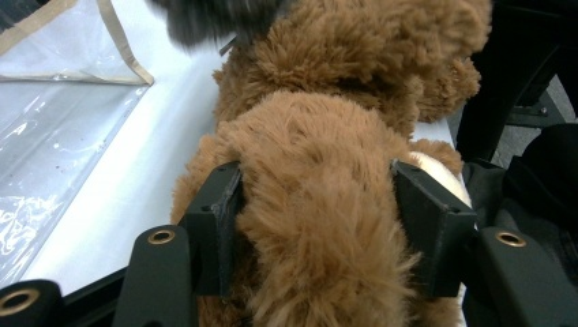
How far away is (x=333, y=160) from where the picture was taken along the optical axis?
0.299 feet

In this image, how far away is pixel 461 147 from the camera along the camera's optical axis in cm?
50.6

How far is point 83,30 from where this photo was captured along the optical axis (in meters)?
0.38

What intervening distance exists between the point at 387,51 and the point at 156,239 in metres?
0.14

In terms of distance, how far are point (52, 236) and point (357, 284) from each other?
226mm

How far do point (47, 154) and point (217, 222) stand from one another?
0.26 m

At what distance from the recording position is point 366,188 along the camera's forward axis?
86 mm

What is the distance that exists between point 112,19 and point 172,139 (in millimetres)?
106

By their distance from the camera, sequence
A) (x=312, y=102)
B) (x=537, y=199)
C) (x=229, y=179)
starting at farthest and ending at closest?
(x=537, y=199) > (x=312, y=102) > (x=229, y=179)

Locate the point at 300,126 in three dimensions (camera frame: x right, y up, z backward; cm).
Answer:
(0.4, 1.3, -10.2)

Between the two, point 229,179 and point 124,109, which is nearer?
point 229,179

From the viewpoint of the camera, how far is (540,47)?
0.36 m

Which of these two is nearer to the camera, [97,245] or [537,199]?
[97,245]

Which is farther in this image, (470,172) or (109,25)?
(470,172)

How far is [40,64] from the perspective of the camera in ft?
1.08

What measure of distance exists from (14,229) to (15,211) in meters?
0.02

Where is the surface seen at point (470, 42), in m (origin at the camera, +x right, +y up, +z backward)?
(0.092, 0.061, -0.148)

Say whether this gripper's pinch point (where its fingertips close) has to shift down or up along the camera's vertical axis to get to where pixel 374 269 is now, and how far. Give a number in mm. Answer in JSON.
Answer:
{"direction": "down", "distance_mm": 18}

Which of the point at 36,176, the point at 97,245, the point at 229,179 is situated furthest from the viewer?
the point at 36,176

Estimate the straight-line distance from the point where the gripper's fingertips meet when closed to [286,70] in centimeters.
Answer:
7.4

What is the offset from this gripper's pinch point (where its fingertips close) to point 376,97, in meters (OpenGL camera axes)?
(0.038, 0.044, -0.047)

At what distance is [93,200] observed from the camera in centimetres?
22.1

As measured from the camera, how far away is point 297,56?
154 mm

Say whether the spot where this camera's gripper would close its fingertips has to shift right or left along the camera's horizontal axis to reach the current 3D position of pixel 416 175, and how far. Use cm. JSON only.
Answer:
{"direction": "right", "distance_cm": 2.9}

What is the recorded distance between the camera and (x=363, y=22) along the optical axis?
5.80 inches

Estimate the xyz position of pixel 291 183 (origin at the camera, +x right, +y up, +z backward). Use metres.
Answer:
(0.001, -0.006, -0.086)

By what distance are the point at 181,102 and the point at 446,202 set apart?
27.0 cm
